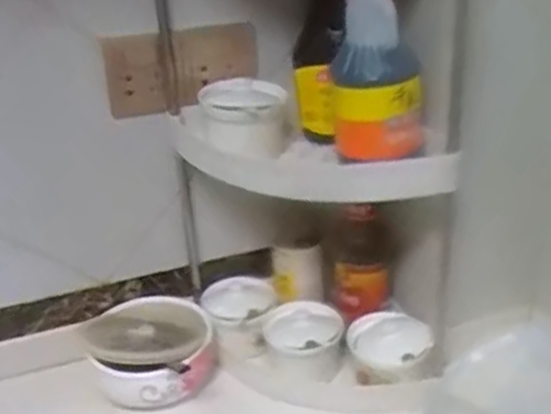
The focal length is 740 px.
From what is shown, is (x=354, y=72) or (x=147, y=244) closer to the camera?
(x=354, y=72)

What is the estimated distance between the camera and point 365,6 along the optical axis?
0.69 metres

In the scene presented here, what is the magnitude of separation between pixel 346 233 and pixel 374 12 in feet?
1.01

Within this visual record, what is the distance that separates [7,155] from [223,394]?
429 mm

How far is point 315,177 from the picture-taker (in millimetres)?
810

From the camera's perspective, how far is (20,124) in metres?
0.96

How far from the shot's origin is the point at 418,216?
0.86 meters

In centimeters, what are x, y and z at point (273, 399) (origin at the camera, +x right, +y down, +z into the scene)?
(-0.3, 23.8, 91.6)

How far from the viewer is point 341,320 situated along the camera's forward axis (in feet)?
3.05

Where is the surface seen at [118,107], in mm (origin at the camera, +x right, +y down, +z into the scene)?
(-179, -113, 837)

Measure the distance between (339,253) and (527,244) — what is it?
0.23 metres

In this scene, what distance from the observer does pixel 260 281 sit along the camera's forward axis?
99.5 cm

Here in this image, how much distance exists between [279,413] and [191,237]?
0.816 ft

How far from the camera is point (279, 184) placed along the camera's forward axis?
0.82m

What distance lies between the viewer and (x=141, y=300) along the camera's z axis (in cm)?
96.2

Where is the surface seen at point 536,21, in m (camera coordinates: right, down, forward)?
(0.276, -0.196, 0.784)

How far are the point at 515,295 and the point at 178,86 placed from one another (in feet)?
1.53

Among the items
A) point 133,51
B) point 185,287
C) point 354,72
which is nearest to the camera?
point 354,72

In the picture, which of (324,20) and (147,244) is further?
(147,244)

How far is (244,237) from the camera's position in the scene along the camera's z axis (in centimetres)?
97.4

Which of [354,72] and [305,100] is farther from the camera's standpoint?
[305,100]

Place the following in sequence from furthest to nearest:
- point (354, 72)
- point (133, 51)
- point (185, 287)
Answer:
point (185, 287), point (133, 51), point (354, 72)

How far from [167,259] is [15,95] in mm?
281
